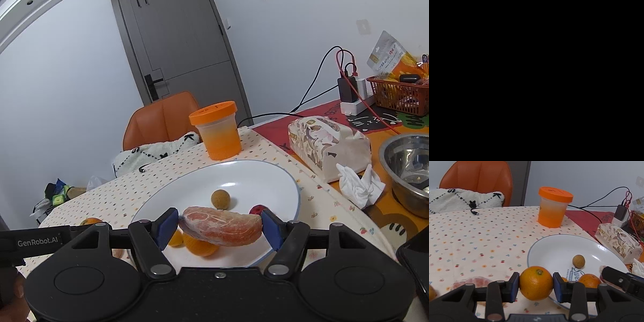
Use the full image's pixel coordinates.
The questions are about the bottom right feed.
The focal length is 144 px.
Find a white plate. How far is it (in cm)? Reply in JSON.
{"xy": [557, 246], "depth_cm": 29.9}
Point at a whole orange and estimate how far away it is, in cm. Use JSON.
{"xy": [536, 283], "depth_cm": 13.1}
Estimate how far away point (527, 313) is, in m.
0.183
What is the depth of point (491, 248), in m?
0.289
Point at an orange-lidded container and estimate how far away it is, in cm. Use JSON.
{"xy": [554, 208], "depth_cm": 38.7}
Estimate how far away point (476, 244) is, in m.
0.291
